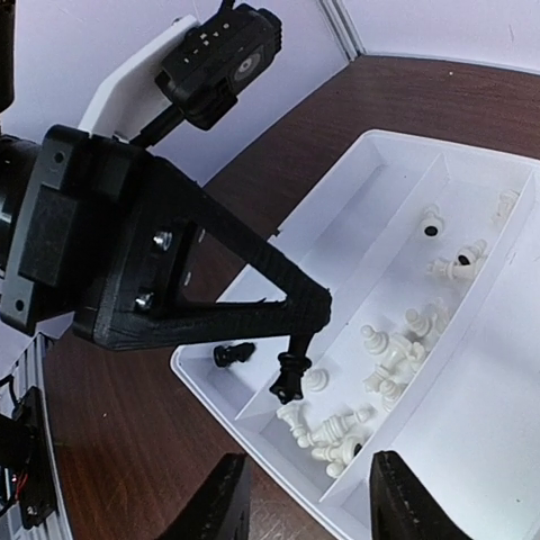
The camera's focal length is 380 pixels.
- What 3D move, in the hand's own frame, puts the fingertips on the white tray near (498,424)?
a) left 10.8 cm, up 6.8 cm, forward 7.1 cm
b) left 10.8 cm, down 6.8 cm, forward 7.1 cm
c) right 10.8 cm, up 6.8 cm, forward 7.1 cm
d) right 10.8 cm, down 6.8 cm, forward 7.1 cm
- d
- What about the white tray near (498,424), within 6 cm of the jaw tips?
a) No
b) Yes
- a
